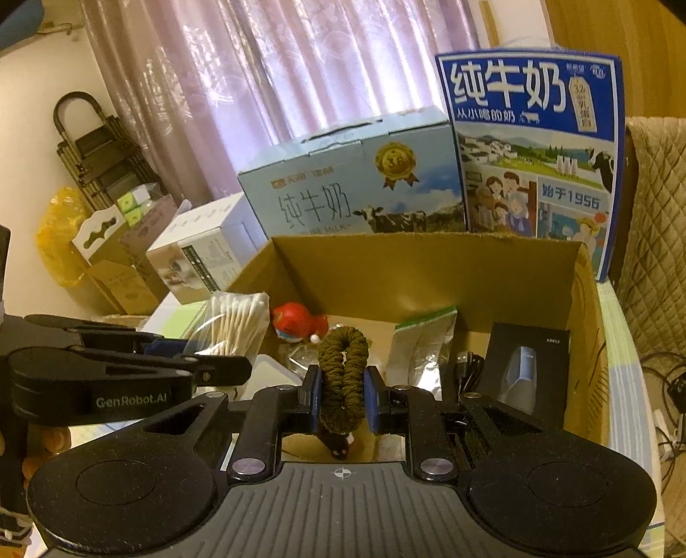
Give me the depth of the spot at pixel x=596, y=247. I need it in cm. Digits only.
29.3
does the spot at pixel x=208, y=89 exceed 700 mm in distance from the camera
Yes.
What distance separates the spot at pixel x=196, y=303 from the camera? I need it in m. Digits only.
0.563
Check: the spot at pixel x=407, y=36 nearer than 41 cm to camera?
No.
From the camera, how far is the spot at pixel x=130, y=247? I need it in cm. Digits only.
99.4
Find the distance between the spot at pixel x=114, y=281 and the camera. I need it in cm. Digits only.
106.9
